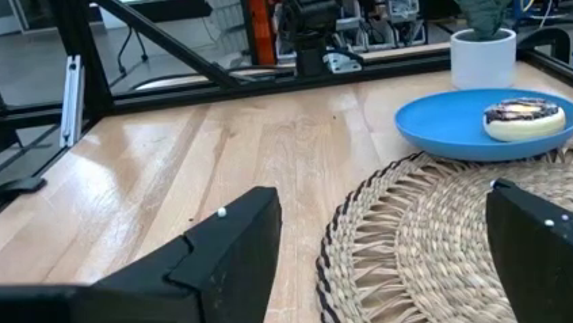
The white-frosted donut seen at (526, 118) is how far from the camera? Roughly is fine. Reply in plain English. The white-frosted donut seen at (526, 118) is at a depth of 45 centimeters.
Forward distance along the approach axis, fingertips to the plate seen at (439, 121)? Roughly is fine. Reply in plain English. In the pointing direction, the distance still to close between the jaws and the plate seen at (439, 121) is 40 centimeters.
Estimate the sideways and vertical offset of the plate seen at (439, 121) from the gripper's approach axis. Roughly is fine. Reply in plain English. The in-plane displacement from the gripper axis to the plate seen at (439, 121) amounts to 11 centimeters to the right and 13 centimeters down.
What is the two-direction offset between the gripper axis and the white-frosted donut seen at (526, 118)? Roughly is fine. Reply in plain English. The sideways and vertical offset from the gripper's axis to the white-frosted donut seen at (526, 118) is 18 centimeters to the right and 10 centimeters down.
